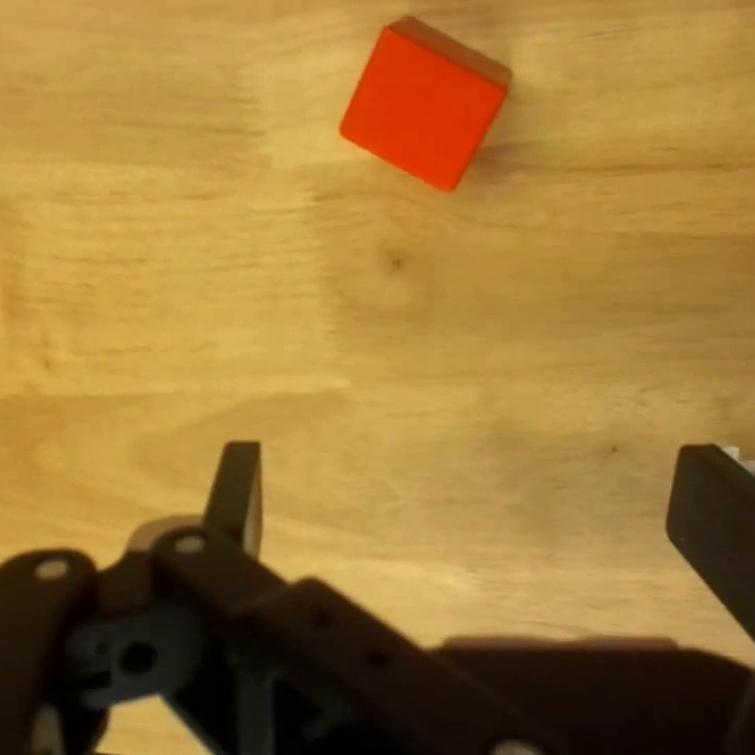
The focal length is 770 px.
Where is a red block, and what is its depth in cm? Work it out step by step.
Pixel: (431, 90)
Opposite edges: (364, 70), (484, 134)
Apparent span = √((484 − 364)² + (134 − 70)²) = 136 px
Real span ≈ 3.3 cm
Depth = focal length × real span / apparent span = 770 × 3.3 / 136 = 18.7 cm
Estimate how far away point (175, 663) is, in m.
0.116
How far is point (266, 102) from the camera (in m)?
0.226
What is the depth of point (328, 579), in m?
0.311
